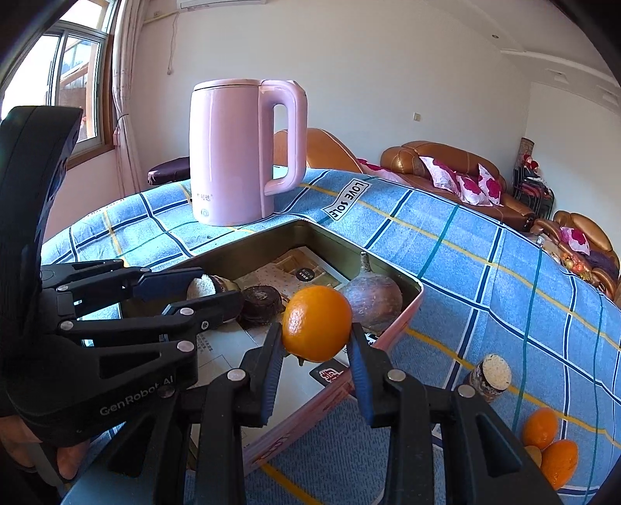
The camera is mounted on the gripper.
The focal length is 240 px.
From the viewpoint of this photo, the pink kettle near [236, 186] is 309 mm away.
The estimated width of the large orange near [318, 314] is 32 mm.
